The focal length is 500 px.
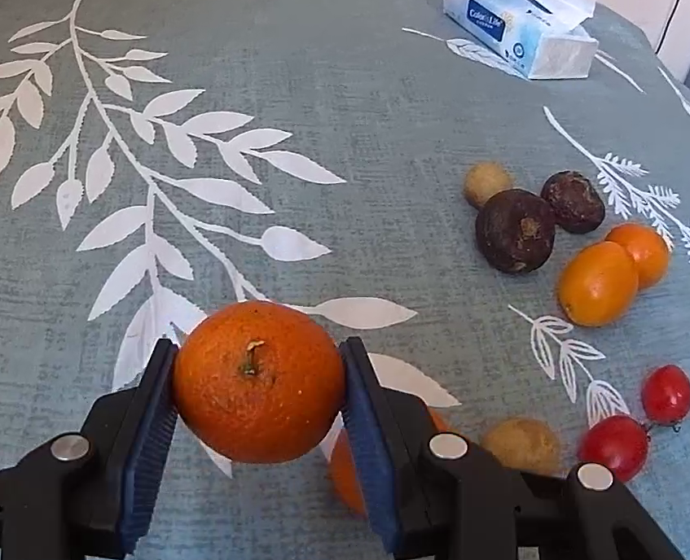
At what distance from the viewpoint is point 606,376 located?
0.690 ft

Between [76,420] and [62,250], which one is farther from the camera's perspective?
[62,250]

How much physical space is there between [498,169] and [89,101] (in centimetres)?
22.5

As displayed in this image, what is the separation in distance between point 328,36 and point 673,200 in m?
0.289

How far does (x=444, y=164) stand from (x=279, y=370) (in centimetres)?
20.5

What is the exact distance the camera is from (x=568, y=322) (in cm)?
22.5

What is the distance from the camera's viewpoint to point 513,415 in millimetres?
188

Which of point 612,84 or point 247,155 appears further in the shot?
point 612,84

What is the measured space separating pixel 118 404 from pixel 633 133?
1.388ft

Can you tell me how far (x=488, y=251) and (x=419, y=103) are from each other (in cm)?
12.7

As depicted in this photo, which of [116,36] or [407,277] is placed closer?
[407,277]

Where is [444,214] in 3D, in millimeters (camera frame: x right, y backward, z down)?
(51, -249, -32)

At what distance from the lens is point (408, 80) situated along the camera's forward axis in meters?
0.318

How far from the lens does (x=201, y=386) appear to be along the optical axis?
0.098 m

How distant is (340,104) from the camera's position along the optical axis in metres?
0.285

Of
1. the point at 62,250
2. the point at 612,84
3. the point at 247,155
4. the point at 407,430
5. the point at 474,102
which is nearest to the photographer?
the point at 407,430

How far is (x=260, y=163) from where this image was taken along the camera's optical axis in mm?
241

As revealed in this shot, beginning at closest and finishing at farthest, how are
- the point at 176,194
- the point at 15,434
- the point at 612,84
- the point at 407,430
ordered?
the point at 407,430
the point at 15,434
the point at 176,194
the point at 612,84

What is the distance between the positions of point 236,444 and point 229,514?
57 mm

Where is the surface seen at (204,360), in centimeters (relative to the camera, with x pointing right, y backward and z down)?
(-2.9, -10.0, 1.7)

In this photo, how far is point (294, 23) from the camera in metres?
0.337

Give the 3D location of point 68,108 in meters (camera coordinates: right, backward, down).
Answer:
(-0.149, -0.230, -0.092)

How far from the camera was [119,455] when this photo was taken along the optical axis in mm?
73
